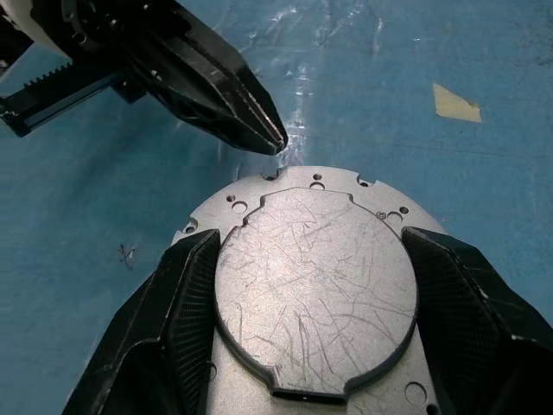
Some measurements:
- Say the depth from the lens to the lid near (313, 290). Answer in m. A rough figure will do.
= 0.08
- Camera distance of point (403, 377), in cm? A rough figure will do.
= 7
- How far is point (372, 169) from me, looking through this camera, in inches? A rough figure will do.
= 7
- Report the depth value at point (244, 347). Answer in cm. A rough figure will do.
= 7
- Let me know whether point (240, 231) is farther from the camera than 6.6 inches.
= no
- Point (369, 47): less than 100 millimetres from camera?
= no
